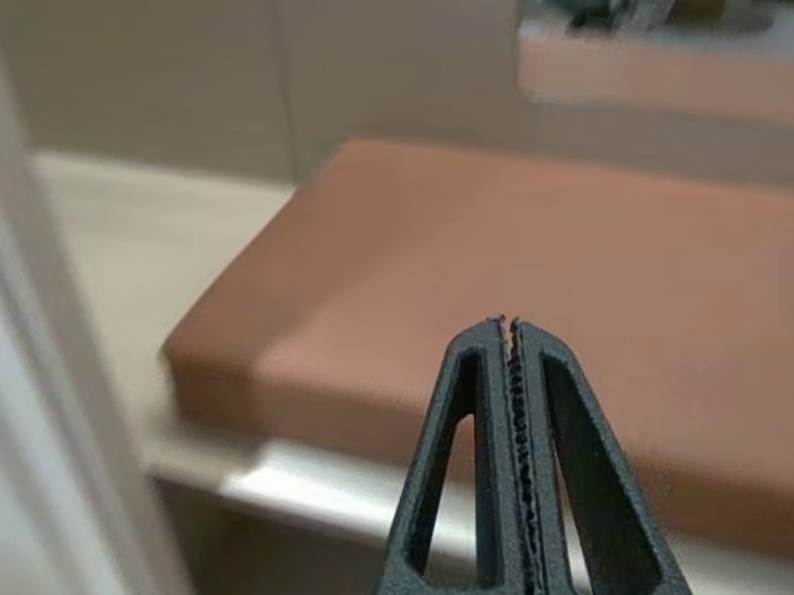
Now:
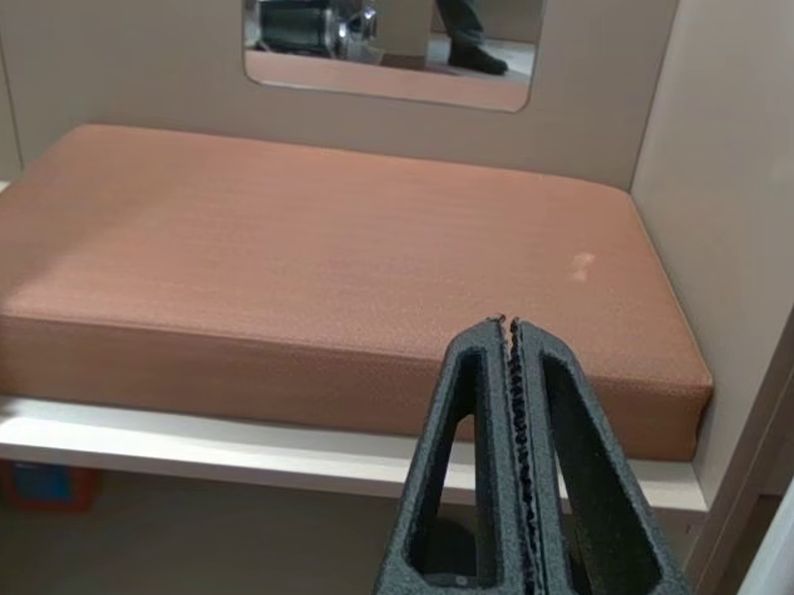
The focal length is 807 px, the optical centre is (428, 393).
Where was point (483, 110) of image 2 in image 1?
[788, 127]
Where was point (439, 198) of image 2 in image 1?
[721, 238]
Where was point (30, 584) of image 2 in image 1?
[279, 576]
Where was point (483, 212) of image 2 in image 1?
[772, 259]
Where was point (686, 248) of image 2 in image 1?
out of view
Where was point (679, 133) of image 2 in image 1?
out of view
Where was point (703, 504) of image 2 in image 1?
out of view
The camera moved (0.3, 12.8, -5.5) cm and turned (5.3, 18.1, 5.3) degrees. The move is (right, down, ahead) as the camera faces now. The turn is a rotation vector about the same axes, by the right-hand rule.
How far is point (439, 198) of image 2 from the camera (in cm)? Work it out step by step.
Match in image 1: (721, 238)
Lens distortion: small
Without the rotation = (721, 238) rotated by (-5.3, -18.1, -5.3) degrees = (441, 308)
Disparity in y = 308 - 198 = 110 px
Pixels from centre = 308 - 393 = -85 px
Depth = (focal length · move down - pixels from centre · move ahead) / disparity = (807 · 12.8 - (-85) · (-5.5)) / 110 = (10329.6 - 467.5) / 110 = 9862.1 / 110 = 89.7 cm
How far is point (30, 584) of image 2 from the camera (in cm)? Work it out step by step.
Match in image 1: (279, 576)
Lens distortion: small
Without the rotation = (279, 576) rotated by (-5.3, -18.1, -5.3) degrees = (5, 712)
Disparity in y = 712 - 584 = 128 px
Pixels from centre = 712 - 393 = 319 px
Depth = (focal length · move down - pixels from centre · move ahead) / disparity = (807 · 12.8 - 319 · (-5.5)) / 128 = (10329.6 - (-1754.5)) / 128 = 12084.1 / 128 = 94.4 cm
